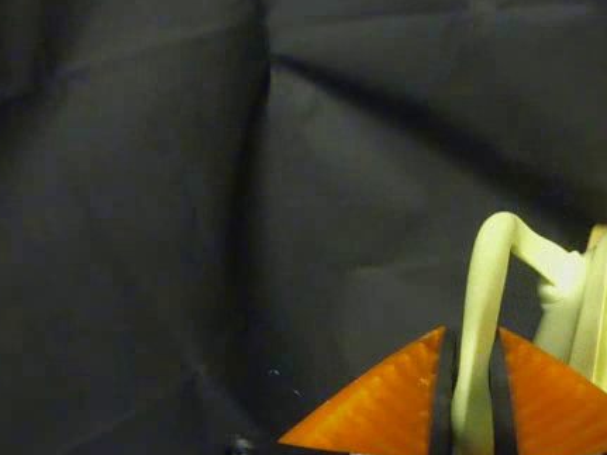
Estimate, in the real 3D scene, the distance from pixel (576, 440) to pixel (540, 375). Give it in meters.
0.031
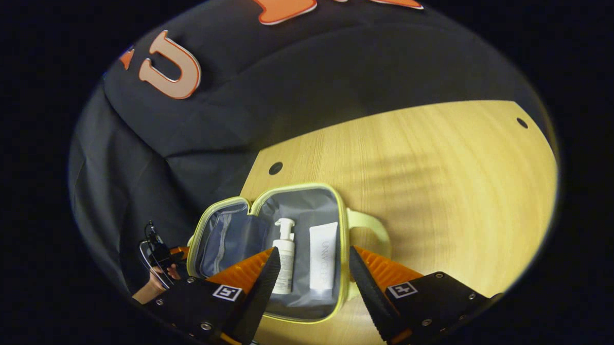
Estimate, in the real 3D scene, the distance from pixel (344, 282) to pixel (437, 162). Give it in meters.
0.308
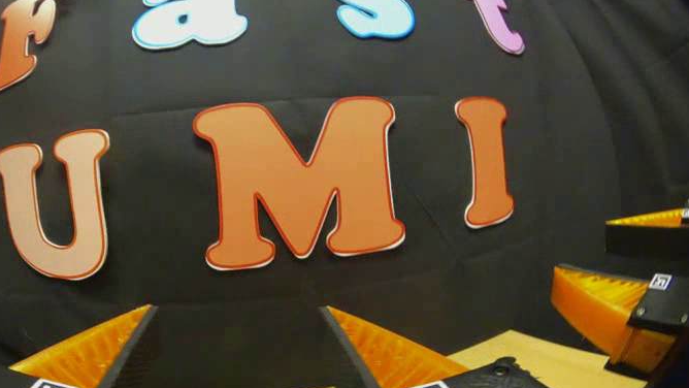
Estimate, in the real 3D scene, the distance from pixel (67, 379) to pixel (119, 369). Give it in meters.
0.020
